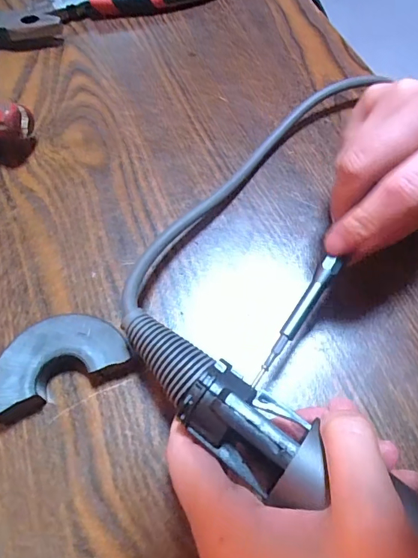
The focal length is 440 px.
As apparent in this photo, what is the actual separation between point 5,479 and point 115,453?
0.149ft

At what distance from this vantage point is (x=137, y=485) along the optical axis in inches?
7.61

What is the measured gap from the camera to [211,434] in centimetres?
16.7

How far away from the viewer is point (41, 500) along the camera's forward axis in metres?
0.192

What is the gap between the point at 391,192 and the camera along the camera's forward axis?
6.44 inches

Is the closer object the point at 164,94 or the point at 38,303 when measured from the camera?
the point at 38,303

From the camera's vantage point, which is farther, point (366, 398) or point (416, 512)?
point (366, 398)

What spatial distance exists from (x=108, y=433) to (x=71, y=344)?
43 millimetres

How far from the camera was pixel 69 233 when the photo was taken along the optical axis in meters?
0.246

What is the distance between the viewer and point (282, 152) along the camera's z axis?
0.271m

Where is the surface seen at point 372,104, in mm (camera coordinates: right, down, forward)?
(77, -83, 195)

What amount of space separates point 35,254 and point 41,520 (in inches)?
4.91

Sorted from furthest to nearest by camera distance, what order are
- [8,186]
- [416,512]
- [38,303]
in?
[8,186]
[38,303]
[416,512]

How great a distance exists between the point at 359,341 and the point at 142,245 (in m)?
0.125

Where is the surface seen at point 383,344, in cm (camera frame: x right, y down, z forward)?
(8.7, 3.2, 21.7)

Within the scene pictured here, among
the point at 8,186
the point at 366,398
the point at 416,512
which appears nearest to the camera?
the point at 416,512

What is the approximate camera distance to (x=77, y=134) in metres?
0.279

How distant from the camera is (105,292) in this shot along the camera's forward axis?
232mm

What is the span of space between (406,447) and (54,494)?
153 mm

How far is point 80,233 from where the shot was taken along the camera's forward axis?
246 mm

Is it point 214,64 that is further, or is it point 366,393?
point 214,64

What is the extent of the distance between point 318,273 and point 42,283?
0.142 m

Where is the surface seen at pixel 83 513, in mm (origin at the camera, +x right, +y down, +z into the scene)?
(-51, 94, 190)
